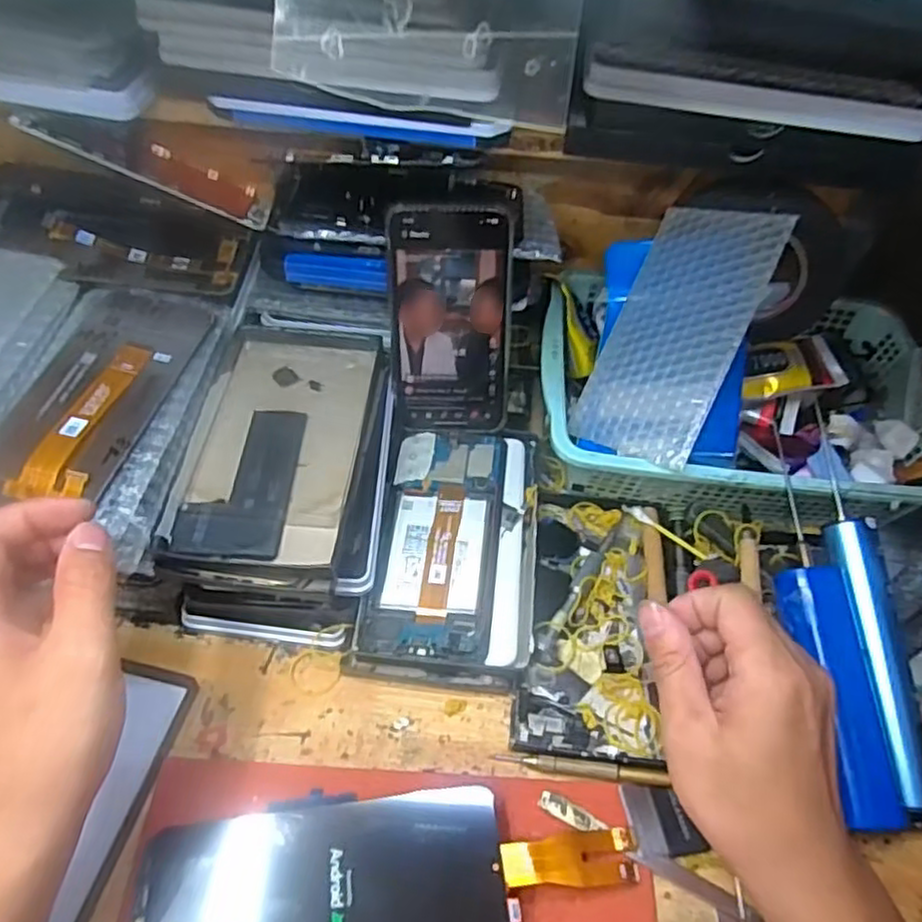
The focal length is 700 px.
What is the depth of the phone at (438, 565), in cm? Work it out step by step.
Edges: (447, 435), (418, 665)
Physical size parallel to the image plane ≈ 14.5 cm
Size in pixels = √((447 - 418)² + (665 - 435)²) = 232 px
Distance = focal length · physical size / size in pixels = 700 · 14.5 / 232 = 43.8 cm
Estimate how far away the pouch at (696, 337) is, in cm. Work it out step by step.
Edges: (736, 210), (619, 456)
Physical size parallel to the image plane ≈ 17.3 cm
Size in pixels = √((736 - 619)² + (456 - 210)²) = 272 px
Distance = focal length · physical size / size in pixels = 700 · 17.3 / 272 = 44.5 cm
